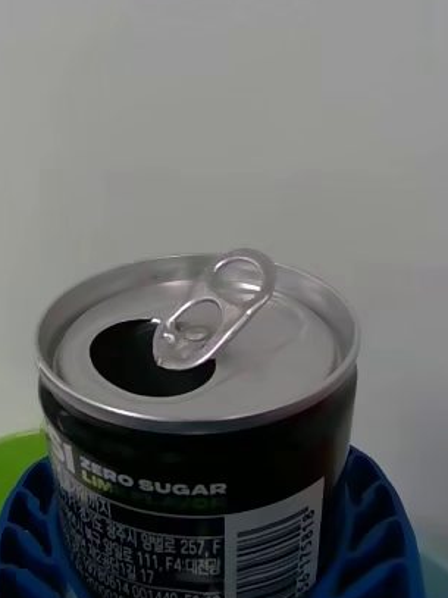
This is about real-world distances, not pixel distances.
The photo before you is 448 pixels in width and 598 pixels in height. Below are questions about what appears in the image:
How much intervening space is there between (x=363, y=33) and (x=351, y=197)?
2.06 inches

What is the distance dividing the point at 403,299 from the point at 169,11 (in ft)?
0.425

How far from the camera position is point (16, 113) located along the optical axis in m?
0.252

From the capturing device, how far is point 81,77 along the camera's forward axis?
22.6 cm

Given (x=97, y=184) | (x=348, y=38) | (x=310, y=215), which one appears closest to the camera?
(x=348, y=38)

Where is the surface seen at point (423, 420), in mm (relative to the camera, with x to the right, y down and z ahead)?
(74, 45, 221)

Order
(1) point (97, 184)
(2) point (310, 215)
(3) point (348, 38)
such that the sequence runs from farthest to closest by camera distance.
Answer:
(1) point (97, 184), (2) point (310, 215), (3) point (348, 38)

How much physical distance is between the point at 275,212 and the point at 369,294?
0.147 feet

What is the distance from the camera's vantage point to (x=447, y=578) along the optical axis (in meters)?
0.222

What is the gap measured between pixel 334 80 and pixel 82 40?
10.2 cm

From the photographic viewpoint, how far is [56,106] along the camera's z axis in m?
0.239

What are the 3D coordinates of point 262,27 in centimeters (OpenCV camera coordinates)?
(1.2, -8.9, 18.4)

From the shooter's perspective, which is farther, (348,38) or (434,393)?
(434,393)

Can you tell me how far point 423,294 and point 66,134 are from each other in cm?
15.9

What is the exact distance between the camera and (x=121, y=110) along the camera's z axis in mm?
225

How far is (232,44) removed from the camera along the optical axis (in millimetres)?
191

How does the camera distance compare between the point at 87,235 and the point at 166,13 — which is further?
the point at 87,235

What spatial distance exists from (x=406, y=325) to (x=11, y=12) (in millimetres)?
200

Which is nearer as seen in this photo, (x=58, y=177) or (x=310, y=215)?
(x=310, y=215)

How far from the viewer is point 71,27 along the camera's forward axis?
21.8cm

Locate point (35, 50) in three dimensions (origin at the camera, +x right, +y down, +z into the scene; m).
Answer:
(-0.078, -0.103, 0.231)

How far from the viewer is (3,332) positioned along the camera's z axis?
33.5 cm

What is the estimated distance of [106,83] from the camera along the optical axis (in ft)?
0.729
